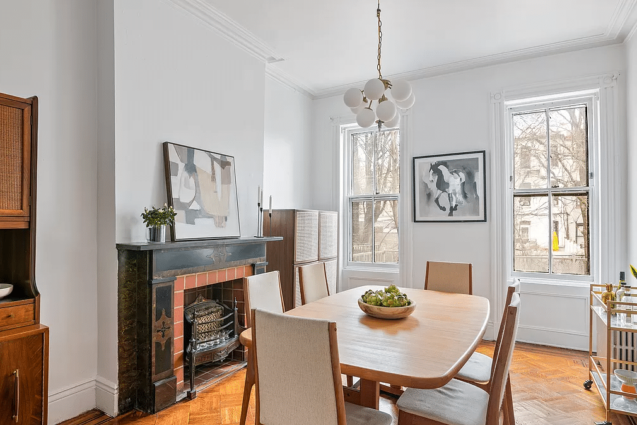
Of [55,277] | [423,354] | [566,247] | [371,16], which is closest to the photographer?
[423,354]

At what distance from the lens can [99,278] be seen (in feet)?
8.47

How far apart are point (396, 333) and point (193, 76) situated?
2.55 m

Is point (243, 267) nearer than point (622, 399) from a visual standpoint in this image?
No

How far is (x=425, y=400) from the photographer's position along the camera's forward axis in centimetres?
181

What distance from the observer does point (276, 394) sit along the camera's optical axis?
1458mm

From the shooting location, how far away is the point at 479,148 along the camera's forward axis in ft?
14.4

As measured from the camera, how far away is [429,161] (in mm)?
4630

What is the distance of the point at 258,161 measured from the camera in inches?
157

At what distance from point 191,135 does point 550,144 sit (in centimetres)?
363

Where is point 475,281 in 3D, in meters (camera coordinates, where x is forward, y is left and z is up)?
(4.36, -1.71, -0.76)

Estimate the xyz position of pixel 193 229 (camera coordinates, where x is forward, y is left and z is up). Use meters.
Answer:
(3.01, 0.98, -0.13)

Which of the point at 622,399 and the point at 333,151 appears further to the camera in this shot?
the point at 333,151

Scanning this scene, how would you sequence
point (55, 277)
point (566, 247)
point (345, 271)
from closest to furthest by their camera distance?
point (55, 277), point (566, 247), point (345, 271)

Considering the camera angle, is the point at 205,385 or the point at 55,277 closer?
the point at 55,277

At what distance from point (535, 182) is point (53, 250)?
4421 mm

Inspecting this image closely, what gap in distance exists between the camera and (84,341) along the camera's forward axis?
250 centimetres

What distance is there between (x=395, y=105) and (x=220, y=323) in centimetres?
225

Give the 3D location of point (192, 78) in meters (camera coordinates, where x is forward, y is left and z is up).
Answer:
(3.17, 1.03, 1.09)

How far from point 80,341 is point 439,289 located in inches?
105

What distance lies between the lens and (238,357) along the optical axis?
3.55 m

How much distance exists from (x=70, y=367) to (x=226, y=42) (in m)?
2.87

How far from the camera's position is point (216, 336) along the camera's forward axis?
3246mm
